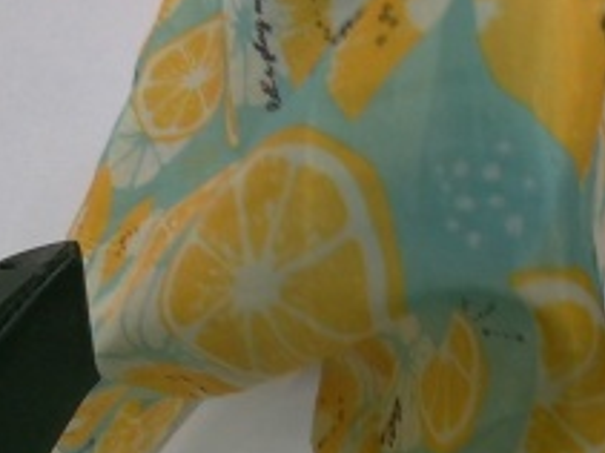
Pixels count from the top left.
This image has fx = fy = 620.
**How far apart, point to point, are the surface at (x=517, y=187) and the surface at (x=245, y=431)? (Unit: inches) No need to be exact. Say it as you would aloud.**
Ten inches

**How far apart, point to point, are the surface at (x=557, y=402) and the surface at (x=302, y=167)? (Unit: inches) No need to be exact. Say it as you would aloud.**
Two inches

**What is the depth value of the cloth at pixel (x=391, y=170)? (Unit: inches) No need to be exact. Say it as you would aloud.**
Three inches

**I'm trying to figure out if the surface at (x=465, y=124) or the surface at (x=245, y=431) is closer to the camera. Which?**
The surface at (x=465, y=124)

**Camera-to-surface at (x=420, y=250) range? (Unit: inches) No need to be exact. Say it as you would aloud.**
Three inches

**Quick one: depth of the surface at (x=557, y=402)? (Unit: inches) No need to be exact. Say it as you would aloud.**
Three inches

